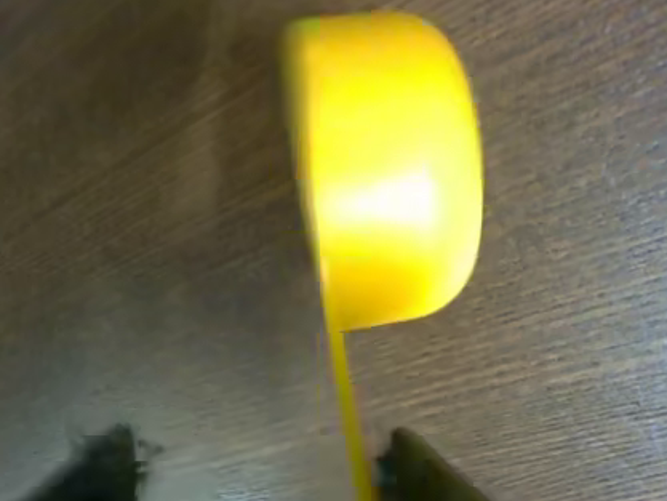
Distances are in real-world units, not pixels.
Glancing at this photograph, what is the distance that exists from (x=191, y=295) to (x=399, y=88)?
0.326 ft

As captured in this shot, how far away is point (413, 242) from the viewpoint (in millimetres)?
99

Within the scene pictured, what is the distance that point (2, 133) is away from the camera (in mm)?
178

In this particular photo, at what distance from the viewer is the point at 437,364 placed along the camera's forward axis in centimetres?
14.6

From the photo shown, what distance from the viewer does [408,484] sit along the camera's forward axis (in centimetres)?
7.5

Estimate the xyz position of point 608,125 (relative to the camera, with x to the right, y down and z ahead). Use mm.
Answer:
(62, -29, 128)

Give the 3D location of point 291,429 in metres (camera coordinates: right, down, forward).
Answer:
(-0.013, 0.056, 0.162)

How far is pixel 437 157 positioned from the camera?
0.319 ft

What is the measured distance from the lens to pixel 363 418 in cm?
15.5

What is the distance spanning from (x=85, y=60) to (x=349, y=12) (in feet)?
0.293

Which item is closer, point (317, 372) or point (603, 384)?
point (603, 384)

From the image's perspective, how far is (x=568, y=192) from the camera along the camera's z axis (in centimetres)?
13.2

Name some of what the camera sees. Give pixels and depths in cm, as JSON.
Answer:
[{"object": "yellow scoop", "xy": [389, 165], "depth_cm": 9.6}]

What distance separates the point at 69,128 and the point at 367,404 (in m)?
0.134

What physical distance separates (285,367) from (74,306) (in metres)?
0.084

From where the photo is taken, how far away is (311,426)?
0.160m

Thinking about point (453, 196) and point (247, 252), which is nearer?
point (453, 196)

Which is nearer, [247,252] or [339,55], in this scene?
[339,55]
